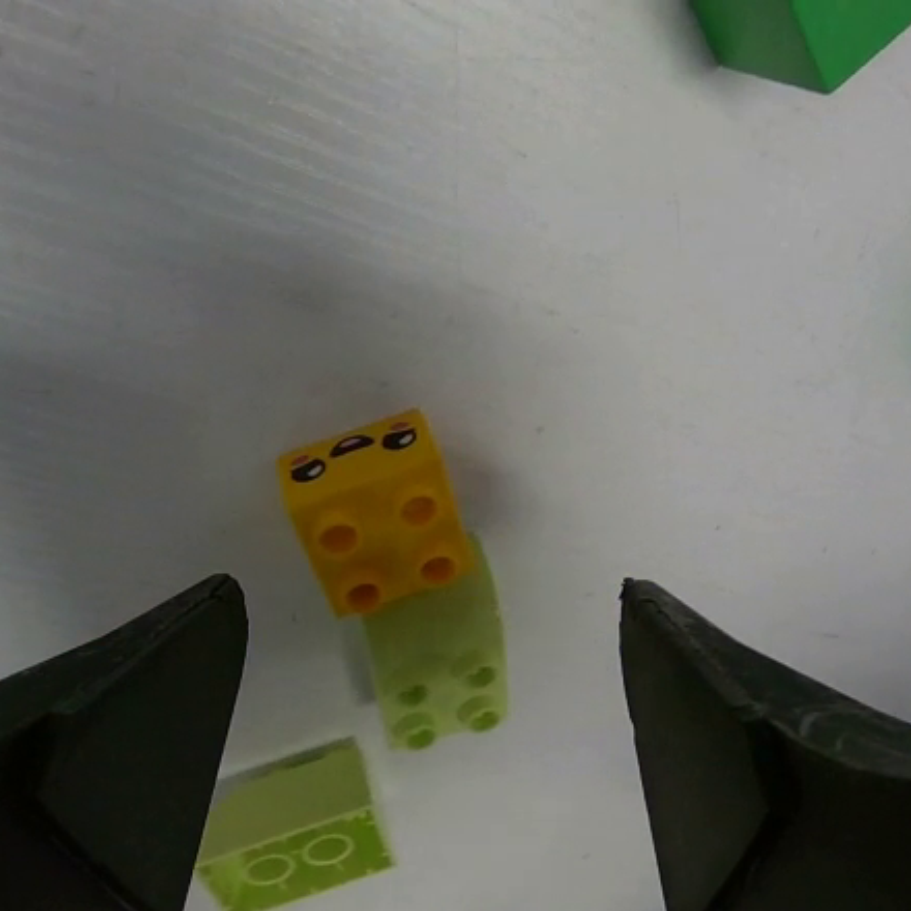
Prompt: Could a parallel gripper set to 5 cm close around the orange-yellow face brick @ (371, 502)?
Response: yes

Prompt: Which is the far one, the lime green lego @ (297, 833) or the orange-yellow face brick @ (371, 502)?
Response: lime green lego

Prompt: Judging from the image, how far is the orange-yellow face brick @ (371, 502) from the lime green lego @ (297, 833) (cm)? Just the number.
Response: 9.9

